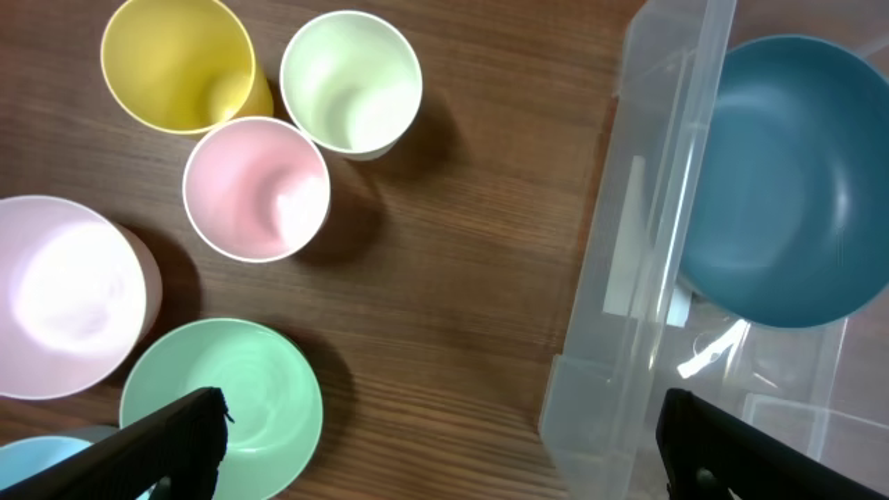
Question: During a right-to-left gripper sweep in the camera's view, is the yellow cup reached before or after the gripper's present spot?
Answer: After.

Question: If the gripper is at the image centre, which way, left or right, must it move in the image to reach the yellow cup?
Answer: Left.

